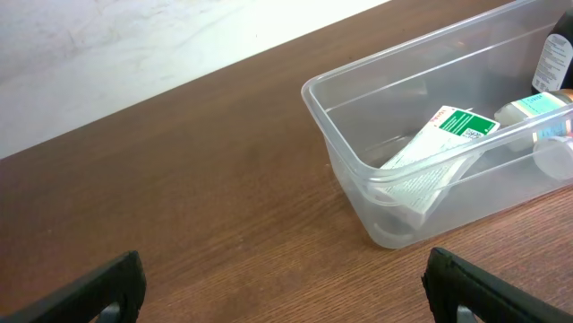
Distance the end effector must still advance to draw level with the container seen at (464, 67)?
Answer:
Roughly 8.7 in.
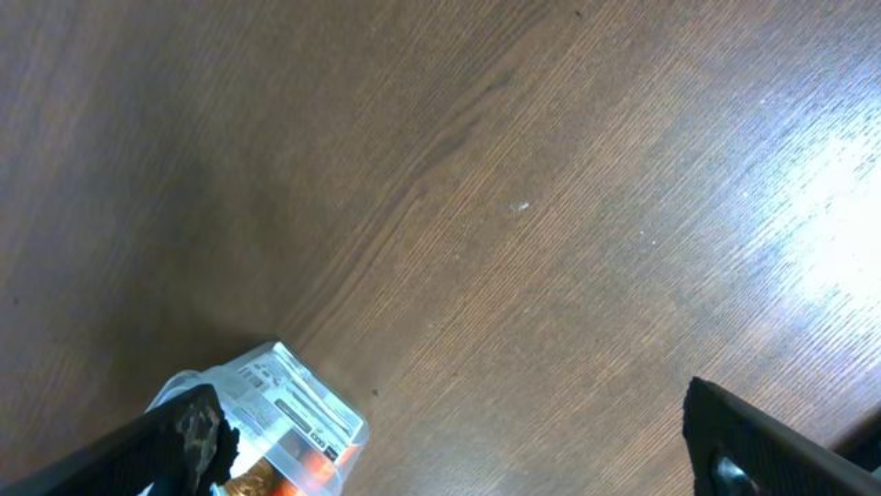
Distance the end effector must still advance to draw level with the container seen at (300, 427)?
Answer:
Roughly 5.8 in.
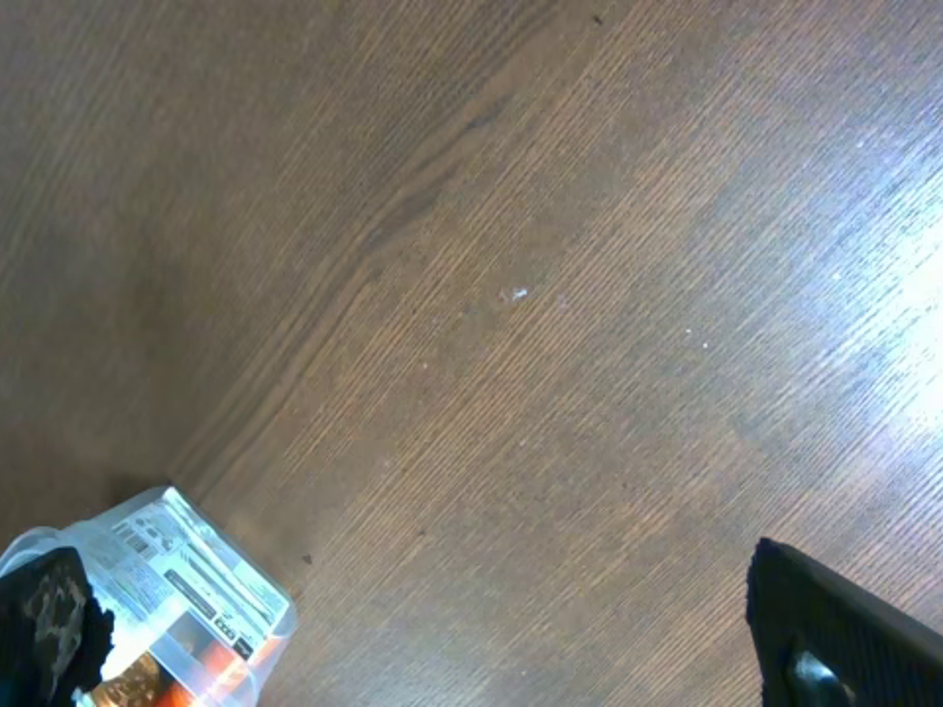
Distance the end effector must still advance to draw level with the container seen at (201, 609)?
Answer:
Roughly 5.8 in.
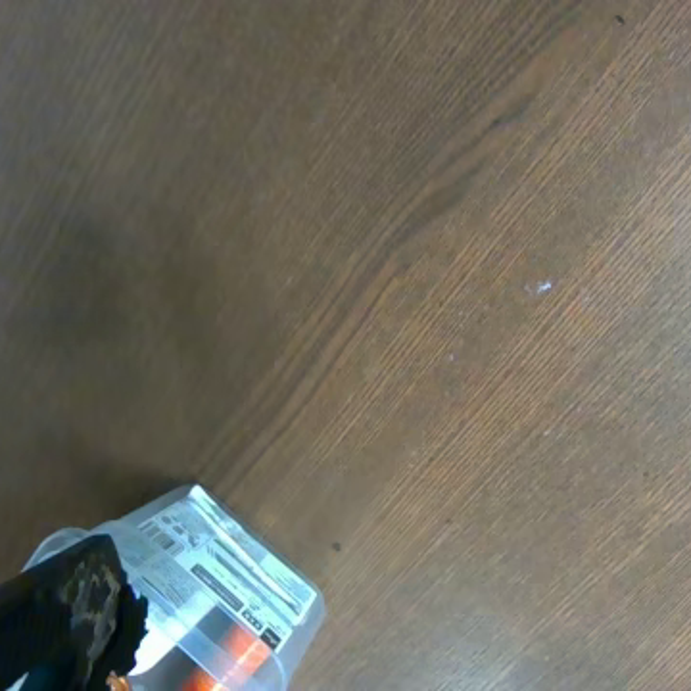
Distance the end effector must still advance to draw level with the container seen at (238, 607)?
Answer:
Roughly 5.7 in.
